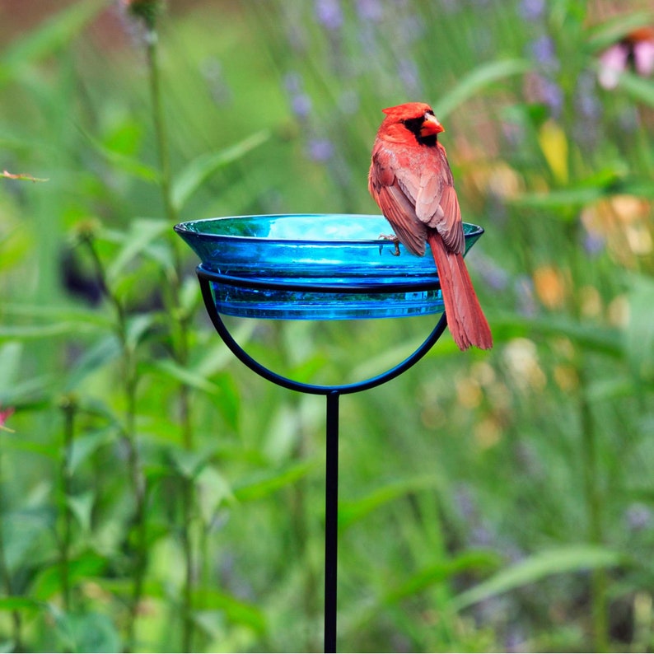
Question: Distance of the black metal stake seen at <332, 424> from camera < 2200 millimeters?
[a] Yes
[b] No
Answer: [a]

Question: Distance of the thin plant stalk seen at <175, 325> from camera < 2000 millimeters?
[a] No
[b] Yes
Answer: [b]

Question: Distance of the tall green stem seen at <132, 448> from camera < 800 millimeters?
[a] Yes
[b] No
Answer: [b]

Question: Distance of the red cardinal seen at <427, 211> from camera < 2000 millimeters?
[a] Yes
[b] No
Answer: [a]

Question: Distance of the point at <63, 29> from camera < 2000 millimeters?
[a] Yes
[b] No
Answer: [a]

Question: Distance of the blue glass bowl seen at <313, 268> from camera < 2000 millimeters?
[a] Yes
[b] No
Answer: [a]

